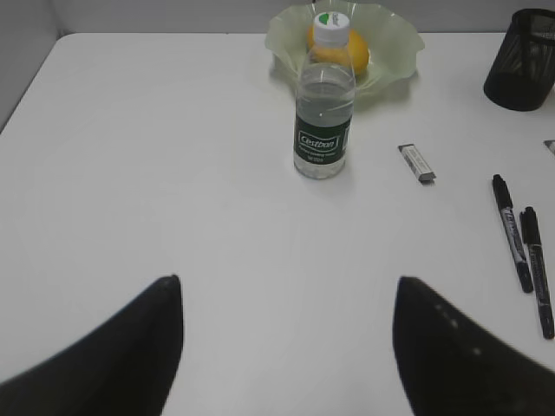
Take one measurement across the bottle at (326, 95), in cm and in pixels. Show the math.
Physical size: about 5.5 cm
Endpoints: (296, 92), (353, 99)
Size in pixels = sqrt((353 - 296)^2 + (99 - 92)^2) = 57 px
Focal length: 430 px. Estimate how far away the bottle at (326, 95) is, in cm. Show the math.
Distance from the camera = focal length * physical size / size in pixels = 430 * 5.5 / 57 = 41.5 cm
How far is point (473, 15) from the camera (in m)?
0.672
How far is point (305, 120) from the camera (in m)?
0.427
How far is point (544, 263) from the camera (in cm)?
40.1
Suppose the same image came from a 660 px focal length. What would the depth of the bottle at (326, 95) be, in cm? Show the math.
Distance from the camera = focal length * physical size / size in pixels = 660 * 5.5 / 57 = 63.7 cm
